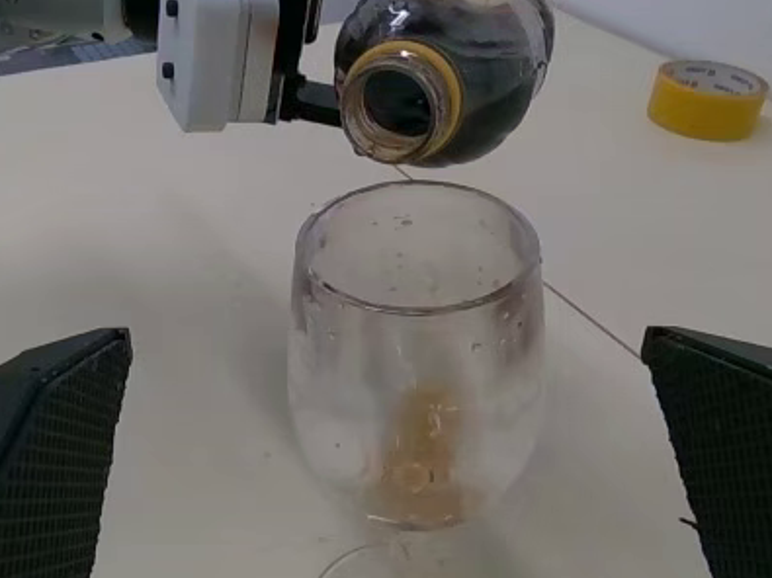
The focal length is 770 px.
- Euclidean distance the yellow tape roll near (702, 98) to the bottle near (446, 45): 44 centimeters.
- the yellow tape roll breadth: 8 centimeters.
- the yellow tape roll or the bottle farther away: The yellow tape roll.
